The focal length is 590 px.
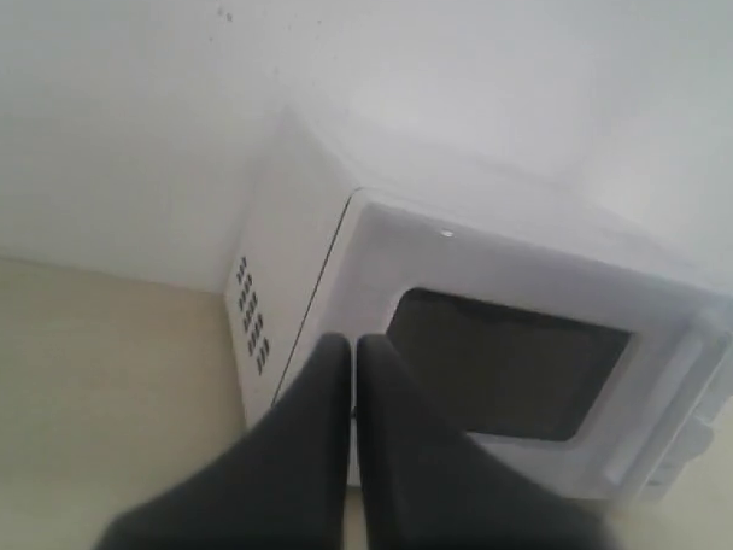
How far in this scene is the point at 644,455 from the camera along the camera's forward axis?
1.822ft

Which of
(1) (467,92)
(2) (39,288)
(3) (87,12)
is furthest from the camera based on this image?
(1) (467,92)

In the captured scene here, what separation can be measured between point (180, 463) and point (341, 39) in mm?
439

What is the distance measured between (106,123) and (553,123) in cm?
51.4

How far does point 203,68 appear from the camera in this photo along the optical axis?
598 mm

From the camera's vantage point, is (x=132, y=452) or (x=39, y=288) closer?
(x=132, y=452)

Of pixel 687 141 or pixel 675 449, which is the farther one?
pixel 687 141

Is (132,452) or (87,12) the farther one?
(87,12)

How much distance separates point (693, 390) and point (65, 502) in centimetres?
50.4

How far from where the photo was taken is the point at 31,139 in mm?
591

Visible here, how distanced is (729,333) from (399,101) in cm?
39.4

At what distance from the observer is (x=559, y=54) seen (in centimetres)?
69.0

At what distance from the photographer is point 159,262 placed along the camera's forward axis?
68.6cm

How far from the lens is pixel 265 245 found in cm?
57.8

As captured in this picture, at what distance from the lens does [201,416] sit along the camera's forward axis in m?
0.527

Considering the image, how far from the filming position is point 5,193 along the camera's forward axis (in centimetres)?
61.0

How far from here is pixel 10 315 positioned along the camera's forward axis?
0.561 metres

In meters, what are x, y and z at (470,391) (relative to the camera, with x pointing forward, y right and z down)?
(0.489, 0.084, 0.094)

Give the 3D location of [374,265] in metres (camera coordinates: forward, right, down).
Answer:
(0.394, 0.005, -0.006)

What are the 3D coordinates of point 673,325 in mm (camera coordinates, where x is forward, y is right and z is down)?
(493, 249, 40)

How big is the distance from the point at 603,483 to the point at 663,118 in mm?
467

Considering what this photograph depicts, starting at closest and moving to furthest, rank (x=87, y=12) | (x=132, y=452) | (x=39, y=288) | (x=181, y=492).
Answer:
(x=181, y=492), (x=132, y=452), (x=87, y=12), (x=39, y=288)

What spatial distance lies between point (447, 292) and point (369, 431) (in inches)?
13.66
